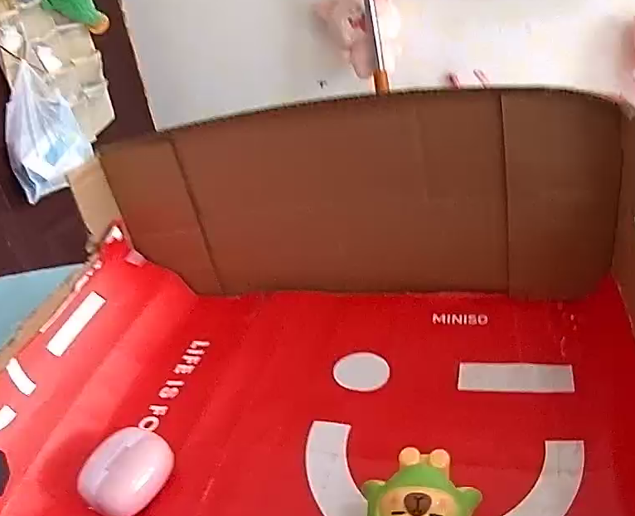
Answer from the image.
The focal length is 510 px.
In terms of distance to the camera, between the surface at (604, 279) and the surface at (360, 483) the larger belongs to the surface at (604, 279).
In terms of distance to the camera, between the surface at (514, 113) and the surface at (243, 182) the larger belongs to the surface at (243, 182).
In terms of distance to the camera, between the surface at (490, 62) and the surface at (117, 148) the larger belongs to the surface at (490, 62).
